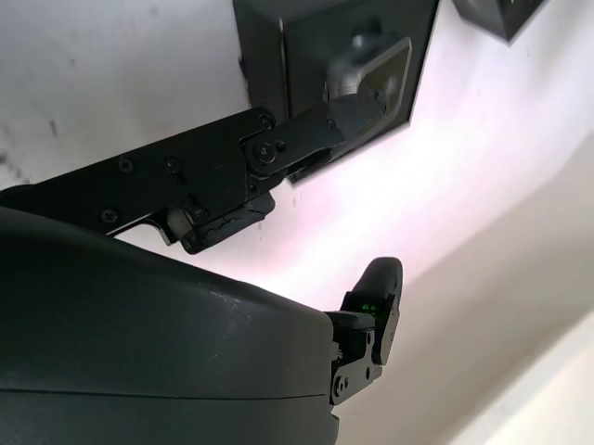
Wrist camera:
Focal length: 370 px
**Question:** For this image, determine the depth of the box @ column 264, row 56.
**Answer:** about 5.8 inches

**Question:** How far is the point at column 448, row 400 from me, looking through this camera?
**Answer:** about 29.3 inches

**Question:** Could you estimate how far the point at column 510, row 356 is from the camera?
**Answer:** about 30.7 inches

**Question:** Pick the nearer of the point at column 66, row 205 and the point at column 570, row 207.
**Answer:** the point at column 66, row 205

**Question:** Which one is more distant from the lens: the point at column 360, row 420 or the point at column 428, row 44?
**Answer:** the point at column 360, row 420

**Question:** Give me the depth of the point at column 412, row 343.
**Answer:** about 31.1 inches

**Question:** how far is the point at column 412, row 343 from the box @ column 264, row 56 in real life
**Answer:** about 30.0 inches

**Question:** Please give distance of the point at column 570, row 207 from the point at column 66, row 205.
**Answer:** about 42.0 inches

